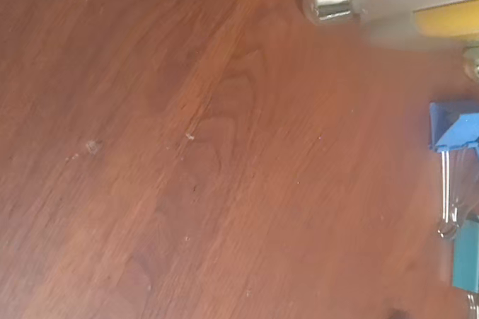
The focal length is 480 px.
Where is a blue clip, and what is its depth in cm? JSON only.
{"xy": [468, 238], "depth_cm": 36.2}
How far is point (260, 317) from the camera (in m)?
0.258
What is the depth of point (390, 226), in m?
0.315
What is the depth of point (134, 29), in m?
0.203
